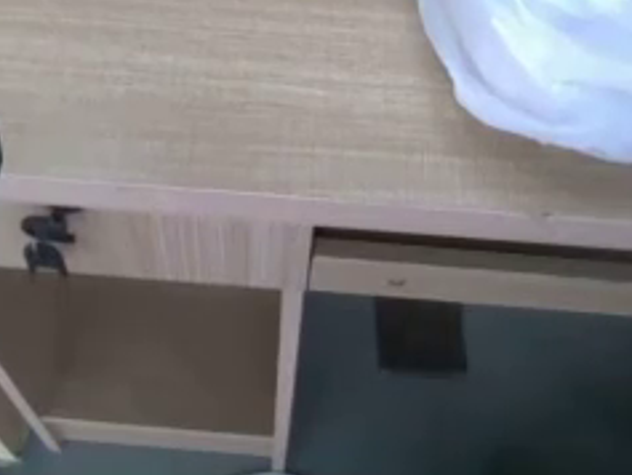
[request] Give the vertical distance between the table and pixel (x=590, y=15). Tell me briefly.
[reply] Relative to the table, the height of pixel (x=590, y=15) is 3.9 inches.
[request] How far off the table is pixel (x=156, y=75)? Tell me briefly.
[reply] Relative to the table, the height of pixel (x=156, y=75) is 0.0 inches.
